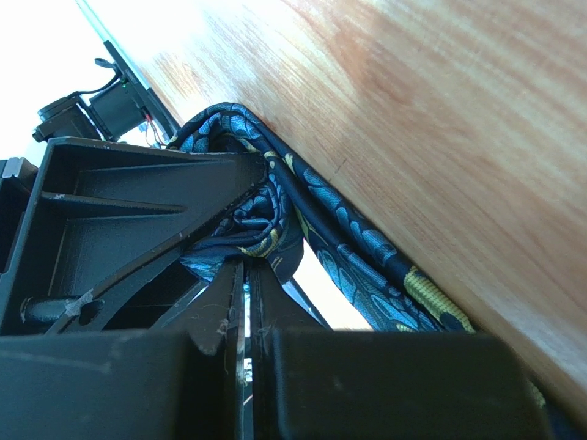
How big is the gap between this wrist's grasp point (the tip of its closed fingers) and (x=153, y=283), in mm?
45

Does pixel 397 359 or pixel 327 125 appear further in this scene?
pixel 327 125

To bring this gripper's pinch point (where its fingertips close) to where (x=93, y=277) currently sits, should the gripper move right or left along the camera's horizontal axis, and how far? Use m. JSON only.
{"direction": "left", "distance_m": 0.050}

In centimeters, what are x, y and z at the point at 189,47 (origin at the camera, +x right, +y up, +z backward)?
(-4.4, 7.4, -16.4)

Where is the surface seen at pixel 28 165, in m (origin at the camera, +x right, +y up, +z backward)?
(-0.100, 0.020, -0.138)

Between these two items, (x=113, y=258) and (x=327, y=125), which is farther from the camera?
(x=113, y=258)

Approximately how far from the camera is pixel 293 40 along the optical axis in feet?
0.27

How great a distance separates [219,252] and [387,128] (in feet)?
0.26

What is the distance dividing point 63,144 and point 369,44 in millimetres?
123

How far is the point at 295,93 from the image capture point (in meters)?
0.10

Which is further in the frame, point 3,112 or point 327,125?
point 3,112

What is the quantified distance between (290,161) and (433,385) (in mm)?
103

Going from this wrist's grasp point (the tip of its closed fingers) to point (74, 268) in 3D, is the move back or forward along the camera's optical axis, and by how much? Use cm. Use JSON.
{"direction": "back", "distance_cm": 2.1}

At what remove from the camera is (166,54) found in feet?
0.72

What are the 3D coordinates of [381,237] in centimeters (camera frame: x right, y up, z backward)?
(2.3, -0.5, -10.6)

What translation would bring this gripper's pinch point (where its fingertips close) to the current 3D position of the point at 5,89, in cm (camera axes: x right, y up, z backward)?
(-54.0, 27.0, -55.4)

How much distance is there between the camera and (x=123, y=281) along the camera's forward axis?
0.12 m

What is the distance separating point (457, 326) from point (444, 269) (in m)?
0.01

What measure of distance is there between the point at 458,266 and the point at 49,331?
0.11 metres

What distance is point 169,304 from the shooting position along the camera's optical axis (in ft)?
0.52

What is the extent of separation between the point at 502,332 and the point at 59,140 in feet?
0.49

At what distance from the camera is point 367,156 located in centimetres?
8.6

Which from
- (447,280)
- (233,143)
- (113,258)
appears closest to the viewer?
(447,280)

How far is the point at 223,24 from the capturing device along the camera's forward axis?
112 millimetres

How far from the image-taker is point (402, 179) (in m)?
0.08

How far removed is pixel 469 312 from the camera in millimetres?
90

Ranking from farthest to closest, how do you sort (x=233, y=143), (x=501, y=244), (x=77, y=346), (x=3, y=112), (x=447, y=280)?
(x=3, y=112)
(x=233, y=143)
(x=447, y=280)
(x=501, y=244)
(x=77, y=346)
